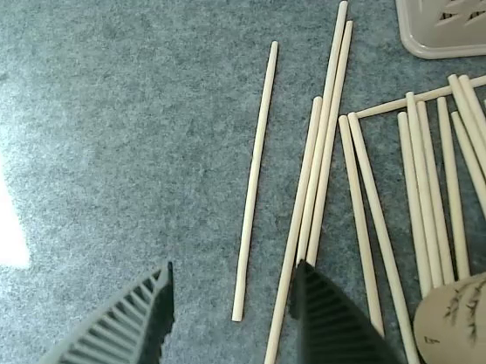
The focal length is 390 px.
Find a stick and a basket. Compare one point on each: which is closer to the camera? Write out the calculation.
Stick: at (268, 87), depth ≈ 27.2 cm
Basket: at (438, 28), depth ≈ 23.7 cm
Depths: 23.7 < 27.2
Closer: basket
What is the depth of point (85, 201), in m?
0.274
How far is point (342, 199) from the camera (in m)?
0.245
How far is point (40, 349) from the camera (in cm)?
25.1
